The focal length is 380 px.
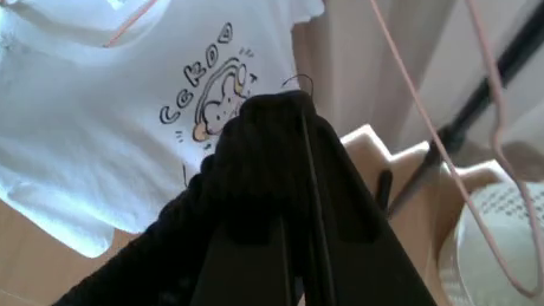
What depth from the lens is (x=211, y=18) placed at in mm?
511

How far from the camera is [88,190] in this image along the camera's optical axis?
0.47 metres

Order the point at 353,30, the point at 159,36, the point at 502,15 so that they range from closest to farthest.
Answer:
1. the point at 159,36
2. the point at 502,15
3. the point at 353,30

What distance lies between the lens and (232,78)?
2.094 feet

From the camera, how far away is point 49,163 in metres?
0.41

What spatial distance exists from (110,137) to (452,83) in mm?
775

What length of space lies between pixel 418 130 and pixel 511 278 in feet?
1.62

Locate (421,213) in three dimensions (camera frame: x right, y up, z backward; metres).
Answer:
(0.477, -0.192, -1.246)

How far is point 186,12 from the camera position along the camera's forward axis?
0.47 metres

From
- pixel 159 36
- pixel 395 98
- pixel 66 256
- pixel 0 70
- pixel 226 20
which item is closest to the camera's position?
pixel 0 70

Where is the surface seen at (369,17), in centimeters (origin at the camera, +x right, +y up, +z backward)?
(18.9, 26.4, -74.3)

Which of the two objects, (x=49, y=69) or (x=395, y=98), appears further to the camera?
(x=395, y=98)

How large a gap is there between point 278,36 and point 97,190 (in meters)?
0.37

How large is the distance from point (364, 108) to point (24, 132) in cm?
97.0

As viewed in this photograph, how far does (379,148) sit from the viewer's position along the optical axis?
133.4 centimetres

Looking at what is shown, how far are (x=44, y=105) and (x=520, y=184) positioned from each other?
105.7 cm

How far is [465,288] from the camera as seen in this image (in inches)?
38.61

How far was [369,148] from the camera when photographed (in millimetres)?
1340

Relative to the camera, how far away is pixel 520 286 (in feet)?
3.65

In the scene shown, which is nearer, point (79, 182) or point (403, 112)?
point (79, 182)

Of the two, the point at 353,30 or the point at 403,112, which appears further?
the point at 403,112

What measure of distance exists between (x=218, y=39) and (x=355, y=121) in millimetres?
800

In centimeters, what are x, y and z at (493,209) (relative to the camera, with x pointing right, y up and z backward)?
(66.4, -16.9, -117.2)
